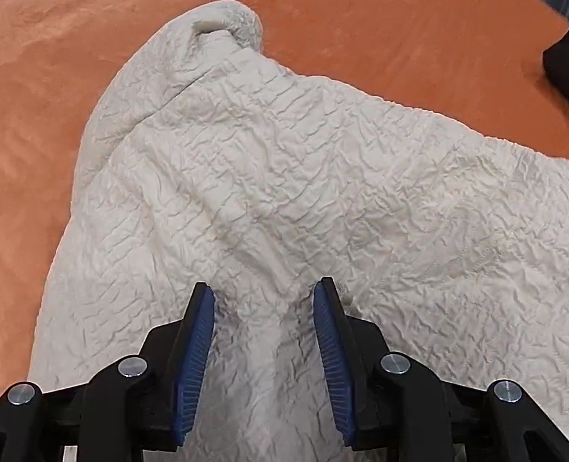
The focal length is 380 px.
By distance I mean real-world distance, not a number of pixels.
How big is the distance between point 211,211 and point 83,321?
62 mm

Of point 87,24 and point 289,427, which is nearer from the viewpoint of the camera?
point 289,427

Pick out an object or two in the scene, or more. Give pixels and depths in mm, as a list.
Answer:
- cream crinkled garment [328,204]: 130 mm

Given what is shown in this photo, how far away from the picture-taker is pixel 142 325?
0.387 feet

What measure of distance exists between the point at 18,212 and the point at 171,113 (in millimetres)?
213

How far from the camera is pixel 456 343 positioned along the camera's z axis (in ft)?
0.354

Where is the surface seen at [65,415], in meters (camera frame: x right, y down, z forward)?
(-0.046, 0.041, 0.065)

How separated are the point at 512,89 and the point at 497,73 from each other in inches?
1.56

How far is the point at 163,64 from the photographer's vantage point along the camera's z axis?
157mm

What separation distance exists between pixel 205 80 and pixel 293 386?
12.0cm

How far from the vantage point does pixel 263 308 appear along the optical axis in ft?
0.400

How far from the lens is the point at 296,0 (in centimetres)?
51.5

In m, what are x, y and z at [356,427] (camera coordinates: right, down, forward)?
(0.014, 0.038, 0.066)

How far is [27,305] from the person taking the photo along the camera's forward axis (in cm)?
22.0

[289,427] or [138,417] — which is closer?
[138,417]

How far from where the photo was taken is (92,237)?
0.456 ft

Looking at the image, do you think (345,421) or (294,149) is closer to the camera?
(345,421)

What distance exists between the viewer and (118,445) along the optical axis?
0.178 feet
